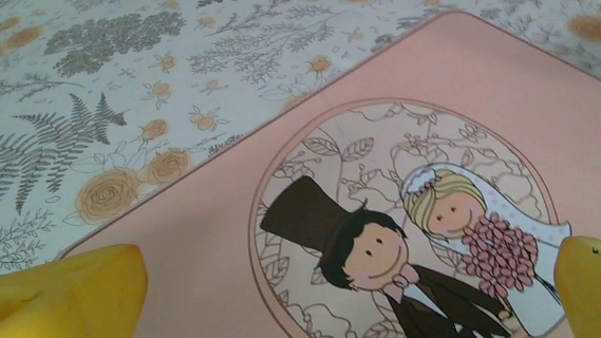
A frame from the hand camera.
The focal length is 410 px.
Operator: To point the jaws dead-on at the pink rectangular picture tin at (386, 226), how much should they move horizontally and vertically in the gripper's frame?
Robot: Shift 15 millimetres to the right and 34 millimetres down.
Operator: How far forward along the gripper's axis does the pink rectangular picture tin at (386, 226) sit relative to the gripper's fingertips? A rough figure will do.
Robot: Close to 51 millimetres.
